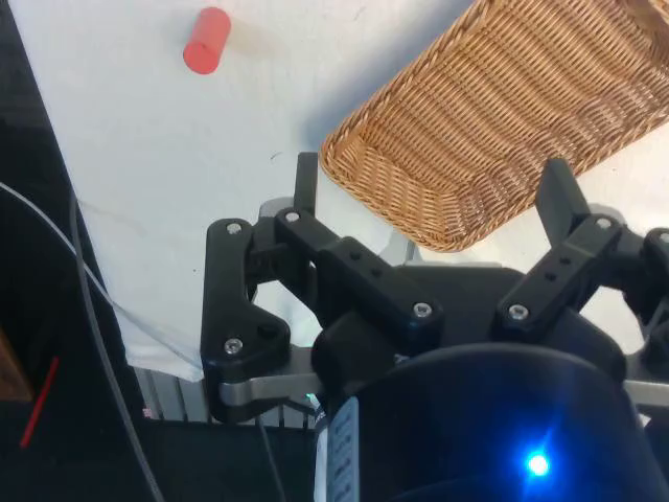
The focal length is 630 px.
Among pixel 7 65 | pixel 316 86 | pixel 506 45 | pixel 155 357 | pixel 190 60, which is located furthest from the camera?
pixel 7 65

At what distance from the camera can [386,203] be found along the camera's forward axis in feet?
2.05

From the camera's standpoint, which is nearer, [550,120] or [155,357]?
[550,120]

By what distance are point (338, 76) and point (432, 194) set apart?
0.524 ft

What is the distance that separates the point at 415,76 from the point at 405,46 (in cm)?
5.9

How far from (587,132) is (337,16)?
0.833ft

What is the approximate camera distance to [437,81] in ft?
1.90

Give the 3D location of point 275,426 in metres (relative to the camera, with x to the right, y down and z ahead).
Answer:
(-0.103, 0.276, 1.072)

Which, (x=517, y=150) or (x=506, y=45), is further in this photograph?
(x=517, y=150)

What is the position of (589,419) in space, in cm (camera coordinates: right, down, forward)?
(4.2, 2.6, 10.7)

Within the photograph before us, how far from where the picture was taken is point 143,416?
3.525 ft

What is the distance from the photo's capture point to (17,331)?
1.17 meters

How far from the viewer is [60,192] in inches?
59.67

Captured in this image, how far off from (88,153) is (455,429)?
646 millimetres

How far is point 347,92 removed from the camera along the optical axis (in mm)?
603

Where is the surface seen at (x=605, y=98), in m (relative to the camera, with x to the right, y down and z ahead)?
(0.245, -0.149, 0.583)

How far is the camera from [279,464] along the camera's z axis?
3.481 feet

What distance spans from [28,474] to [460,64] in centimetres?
92.0

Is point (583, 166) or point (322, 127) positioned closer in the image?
point (583, 166)

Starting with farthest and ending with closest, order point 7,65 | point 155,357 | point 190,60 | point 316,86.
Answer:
point 7,65, point 155,357, point 316,86, point 190,60

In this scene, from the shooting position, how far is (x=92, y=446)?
1.06 m

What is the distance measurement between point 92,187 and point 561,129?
494 millimetres

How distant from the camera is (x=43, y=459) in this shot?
3.421 feet
